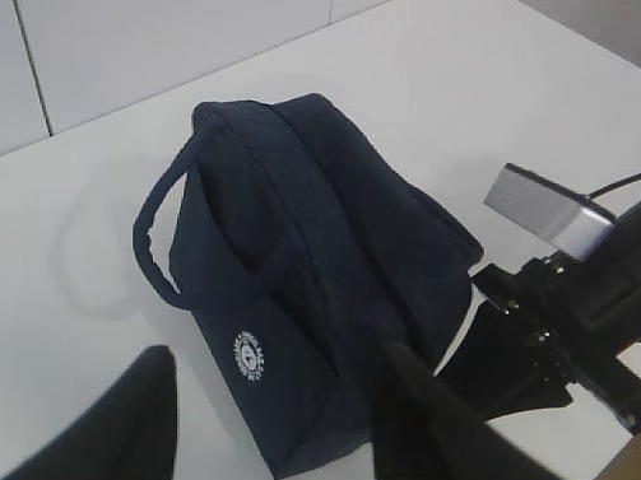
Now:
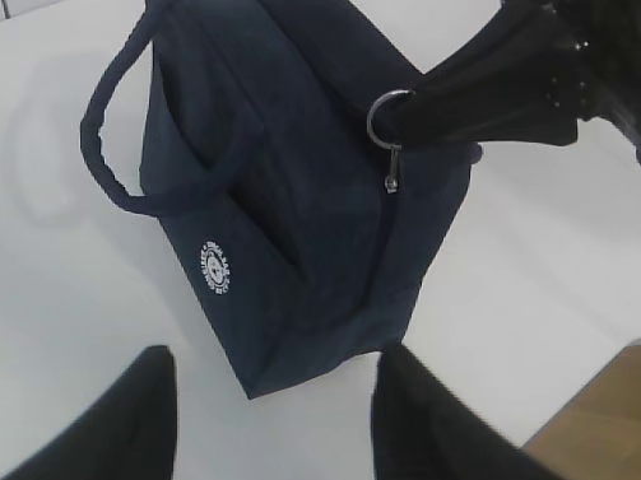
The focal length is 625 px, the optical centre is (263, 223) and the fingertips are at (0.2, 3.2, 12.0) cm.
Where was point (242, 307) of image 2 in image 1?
[274, 395]
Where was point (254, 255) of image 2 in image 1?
[290, 349]
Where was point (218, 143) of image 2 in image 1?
[261, 250]
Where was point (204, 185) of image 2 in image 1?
[248, 285]
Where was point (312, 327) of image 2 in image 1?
[340, 421]
